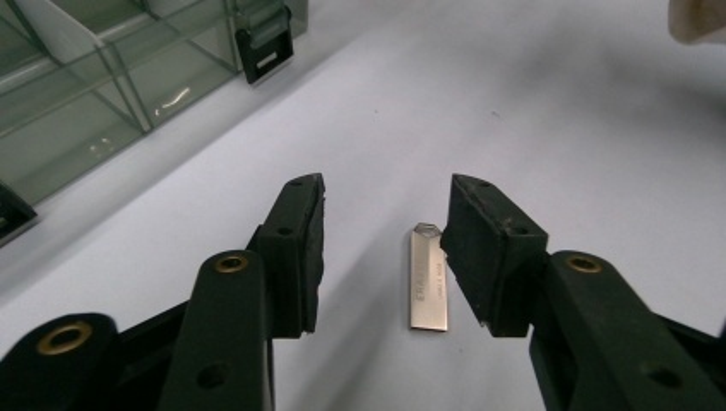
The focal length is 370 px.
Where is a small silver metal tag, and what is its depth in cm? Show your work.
Position in the image: (430, 309)
Edges: (428, 225), (428, 327)
Size in the image = 327 - 225 = 102 px
Real size ~ 3.7 cm
Depth = focal length * real size / size in the image = 370 * 3.7 / 102 = 13.4 cm
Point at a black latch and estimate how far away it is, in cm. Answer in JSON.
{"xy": [262, 40], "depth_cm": 15.3}
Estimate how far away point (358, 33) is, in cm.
19.9
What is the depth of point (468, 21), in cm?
22.0
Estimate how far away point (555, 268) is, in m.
0.065
